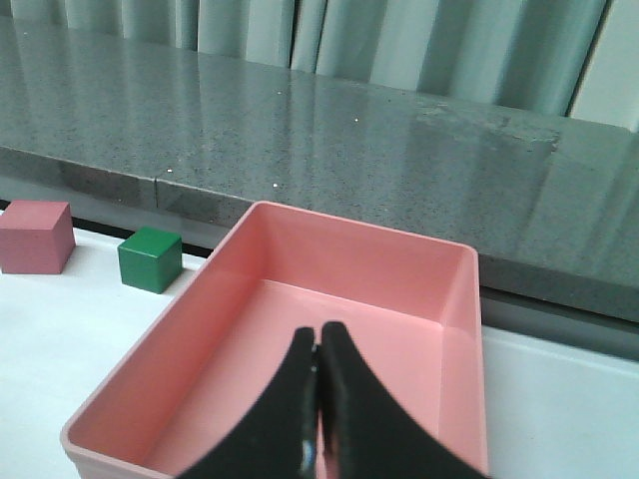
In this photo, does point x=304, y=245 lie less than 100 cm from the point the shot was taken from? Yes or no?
Yes.
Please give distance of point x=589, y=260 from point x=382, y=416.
Approximately 50.9 cm.
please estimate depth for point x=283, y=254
Approximately 54.1 cm.
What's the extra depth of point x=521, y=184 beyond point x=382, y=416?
Approximately 58.9 cm.
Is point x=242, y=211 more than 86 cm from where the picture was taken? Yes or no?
No.
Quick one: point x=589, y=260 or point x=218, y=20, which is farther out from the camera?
Point x=218, y=20.
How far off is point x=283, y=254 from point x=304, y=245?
Approximately 2.9 cm.
